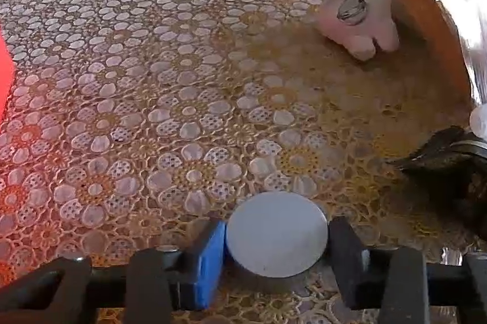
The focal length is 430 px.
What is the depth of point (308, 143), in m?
0.211
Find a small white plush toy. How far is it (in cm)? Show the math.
Position in the image: (354, 19)
Endpoints: (322, 34), (391, 12)
Apparent size = sqrt((391 - 322)**2 + (34 - 12)**2) = 72 px
Actual size ~ 4.6 cm
Distance = focal length * actual size / apparent size = 430 * 4.6 / 72 = 27.5 cm
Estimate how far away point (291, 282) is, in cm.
14.8
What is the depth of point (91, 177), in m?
0.195
